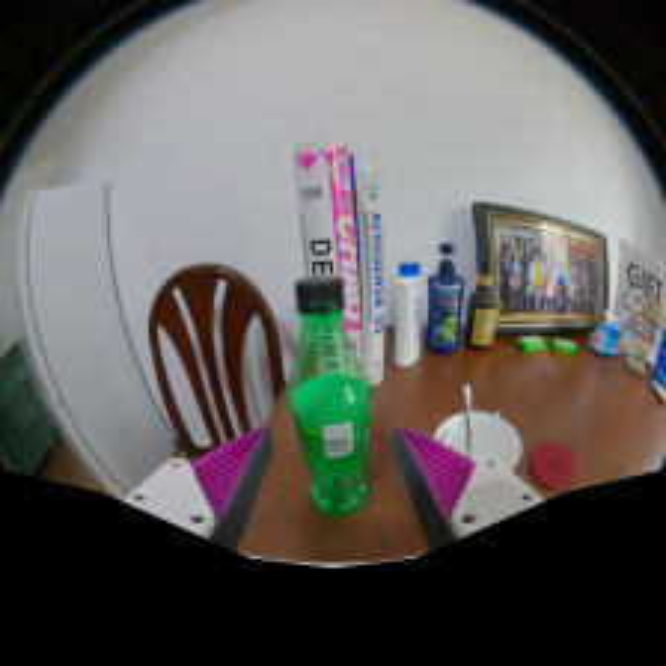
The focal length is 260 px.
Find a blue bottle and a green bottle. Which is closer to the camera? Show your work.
Blue bottle: pixel (444, 286), depth ≈ 49.1 cm
Green bottle: pixel (328, 390), depth ≈ 16.5 cm
Compare the depths: 16.5 < 49.1
Closer: green bottle
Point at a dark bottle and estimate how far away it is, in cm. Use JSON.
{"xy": [483, 307], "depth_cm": 50.7}
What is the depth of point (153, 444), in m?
0.978
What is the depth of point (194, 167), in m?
0.602
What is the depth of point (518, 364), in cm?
46.6
